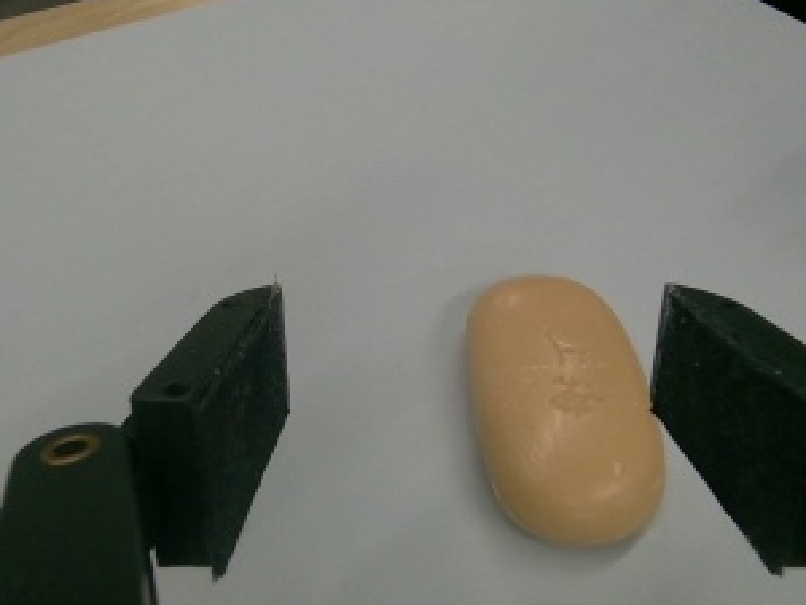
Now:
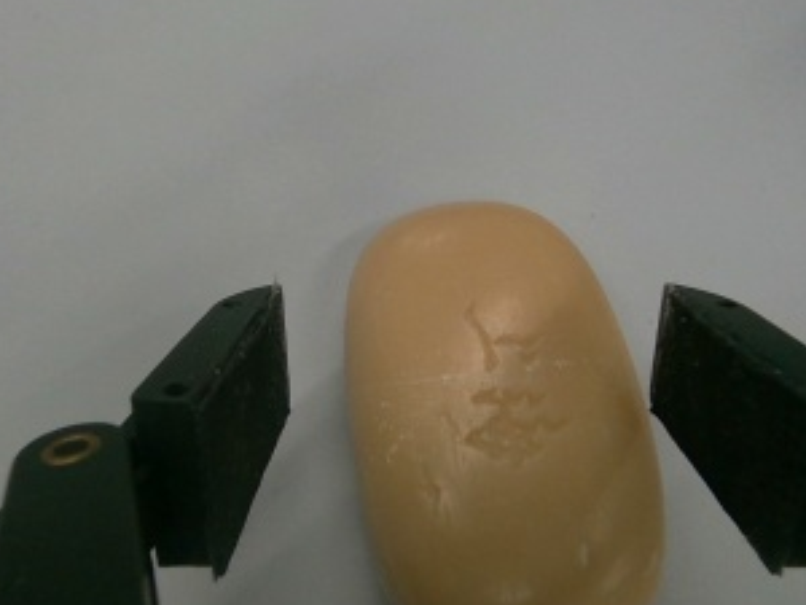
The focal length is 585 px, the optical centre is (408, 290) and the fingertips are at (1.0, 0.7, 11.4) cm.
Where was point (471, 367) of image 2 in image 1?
[550, 363]
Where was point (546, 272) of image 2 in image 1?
[591, 314]
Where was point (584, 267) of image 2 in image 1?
[613, 315]
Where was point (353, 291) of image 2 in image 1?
[471, 321]
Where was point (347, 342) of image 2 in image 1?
[468, 350]
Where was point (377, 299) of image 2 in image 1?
[491, 323]
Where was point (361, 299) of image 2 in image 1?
[479, 324]
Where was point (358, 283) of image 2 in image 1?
[475, 316]
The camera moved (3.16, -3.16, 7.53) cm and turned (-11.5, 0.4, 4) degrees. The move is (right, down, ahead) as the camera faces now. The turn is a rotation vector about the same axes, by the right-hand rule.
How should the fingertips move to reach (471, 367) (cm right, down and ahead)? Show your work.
Match in image 1: (550, 363)
Lens distortion: small
Corrected for the turn = (550, 363) rotated by (11.5, -0.4, -4) degrees = (546, 235)
Parallax in y = 235 - 367 = -132 px
Pixels from centre = 235 - 290 = -55 px
Depth = (focal length × move down - pixels from centre × move ahead) / parallax = (585 × (-3.16) - (-55) × 7.53) / (-132) = (-1848.6 - (-414.15)) / (-132) = -1434.45 / (-132) = 10.9 cm
Right of the camera = (x - centre x) × depth / focal length = (471 - 408) × 10.9 / 585 = 1.2 cm
Down from the camera = (y - centre y) × depth / focal length = (367 - 290) × 10.9 / 585 = 1.4 cm
Offset = (right, down, depth) - fingertips = (1.2, 1.4, 10.9) - (1.0, 0.7, 11.4) = (0.2, 0.7, -0.5) cm
If I closed now, would that point be between the fingertips? yes
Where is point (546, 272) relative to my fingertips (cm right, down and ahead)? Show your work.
Match in image 1: (591, 314)
Lens distortion: small
Corrected for the turn = (591, 314) rotated by (11.5, -0.4, -4) degrees = (586, 183)
Parallax in y = 183 - 272 = -89 px
Pixels from centre = 183 - 290 = -107 px
Depth = (focal length × move down - pixels from centre × move ahead) / parallax = (585 × (-3.16) - (-107) × 7.53) / (-89) = (-1848.6 - (-805.71)) / (-89) = -1042.89 / (-89) = 11.7 cm
Right of the camera = (x - centre x) × depth / focal length = (546 - 408) × 11.7 / 585 = 2.8 cm
Down from the camera = (y - centre y) × depth / focal length = (272 - 290) × 11.7 / 585 = -0.4 cm
Offset = (right, down, depth) - fingertips = (2.8, -0.4, 11.7) - (1.0, 0.7, 11.4) = (1.8, -1.1, 0.3) cm
If I closed now, would that point be between the fingertips? maybe
